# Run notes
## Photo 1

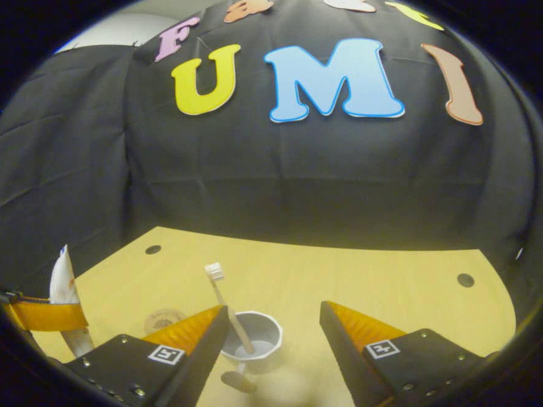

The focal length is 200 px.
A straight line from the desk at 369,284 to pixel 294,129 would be 46 cm long.
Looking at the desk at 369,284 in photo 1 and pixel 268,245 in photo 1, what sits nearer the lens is the desk at 369,284 in photo 1.
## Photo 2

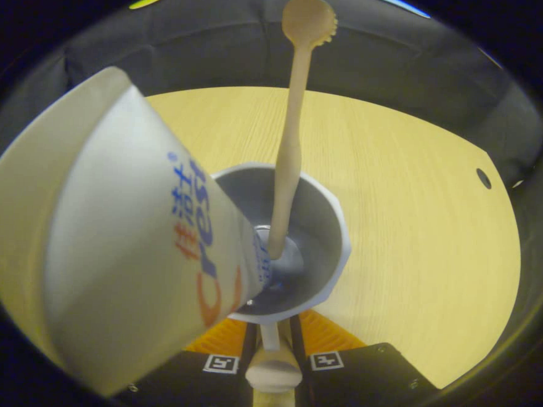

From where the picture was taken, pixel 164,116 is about 30 cm away.
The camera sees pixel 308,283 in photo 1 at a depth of 36 cm.
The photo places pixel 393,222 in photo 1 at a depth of 46 cm.
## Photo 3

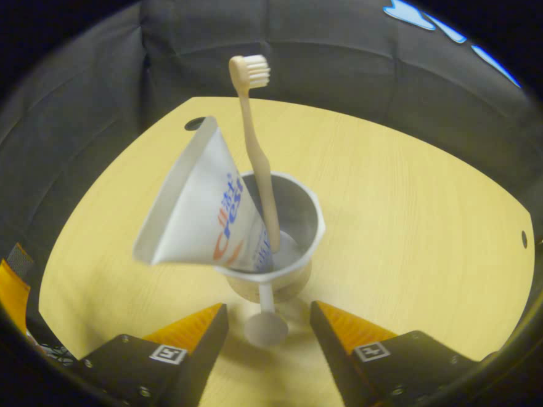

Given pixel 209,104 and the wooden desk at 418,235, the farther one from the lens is pixel 209,104.
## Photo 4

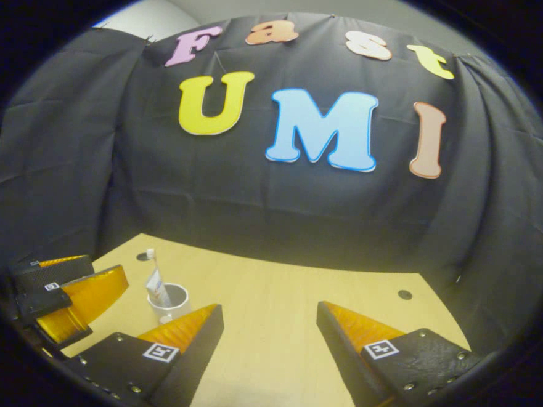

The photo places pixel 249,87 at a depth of 58 cm.
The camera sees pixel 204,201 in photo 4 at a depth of 68 cm.
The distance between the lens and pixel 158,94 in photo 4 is 64 cm.
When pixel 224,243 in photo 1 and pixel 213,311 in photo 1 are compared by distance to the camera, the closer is pixel 213,311 in photo 1.
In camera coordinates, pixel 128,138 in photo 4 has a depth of 67 cm.
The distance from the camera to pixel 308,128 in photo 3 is 32 cm.
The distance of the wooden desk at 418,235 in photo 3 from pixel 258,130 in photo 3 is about 31 cm.
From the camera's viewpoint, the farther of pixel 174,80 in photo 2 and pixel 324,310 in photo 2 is pixel 174,80 in photo 2.
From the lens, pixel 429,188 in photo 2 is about 21 cm away.
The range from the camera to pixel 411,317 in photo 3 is 14 cm.
